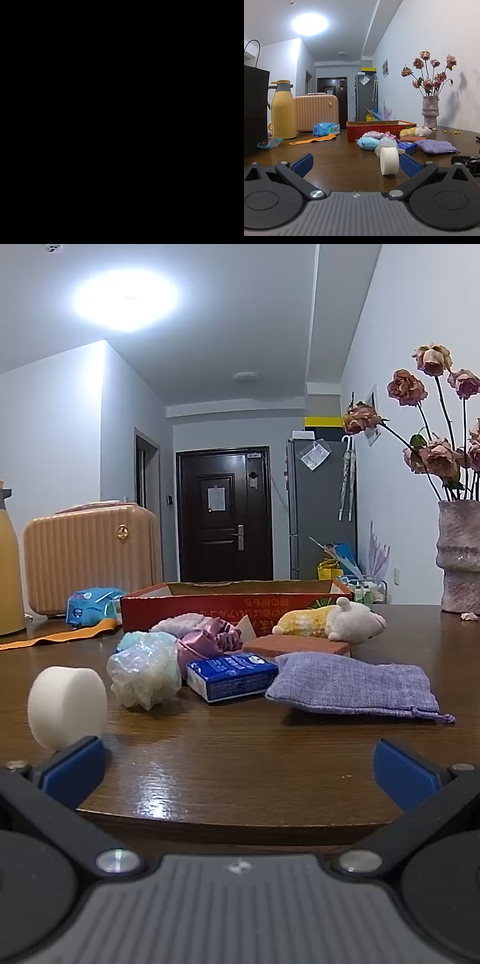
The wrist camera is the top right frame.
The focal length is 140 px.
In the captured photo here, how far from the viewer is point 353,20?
2260mm

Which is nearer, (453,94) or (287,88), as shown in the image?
(287,88)

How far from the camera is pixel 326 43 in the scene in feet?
10.61

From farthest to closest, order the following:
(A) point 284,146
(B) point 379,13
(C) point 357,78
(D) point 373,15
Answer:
(C) point 357,78 > (D) point 373,15 > (B) point 379,13 > (A) point 284,146

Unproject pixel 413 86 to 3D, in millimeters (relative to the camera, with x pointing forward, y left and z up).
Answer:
(1611, -647, 401)

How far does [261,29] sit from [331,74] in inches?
127.52

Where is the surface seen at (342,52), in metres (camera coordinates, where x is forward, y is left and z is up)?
(3.925, 0.596, 2.083)

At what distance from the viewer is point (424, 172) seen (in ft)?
0.26

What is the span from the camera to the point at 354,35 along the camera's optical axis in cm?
293.1

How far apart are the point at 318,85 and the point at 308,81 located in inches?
36.37

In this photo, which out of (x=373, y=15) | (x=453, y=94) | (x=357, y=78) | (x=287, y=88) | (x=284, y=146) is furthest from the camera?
(x=357, y=78)

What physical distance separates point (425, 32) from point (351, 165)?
1491mm

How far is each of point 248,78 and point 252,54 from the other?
11.562 ft

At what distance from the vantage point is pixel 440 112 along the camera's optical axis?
1090 mm

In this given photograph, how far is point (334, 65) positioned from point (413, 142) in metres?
4.88

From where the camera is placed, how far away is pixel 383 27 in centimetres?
229.4

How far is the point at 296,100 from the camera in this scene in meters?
0.78

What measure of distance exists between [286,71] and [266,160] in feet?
9.98

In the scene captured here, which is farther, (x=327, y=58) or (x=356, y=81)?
(x=327, y=58)

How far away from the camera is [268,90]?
8.614ft

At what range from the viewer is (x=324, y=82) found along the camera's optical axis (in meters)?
4.93

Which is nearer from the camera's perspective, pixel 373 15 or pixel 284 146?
pixel 284 146

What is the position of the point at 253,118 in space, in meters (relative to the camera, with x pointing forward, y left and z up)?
(0.395, 0.408, 0.001)
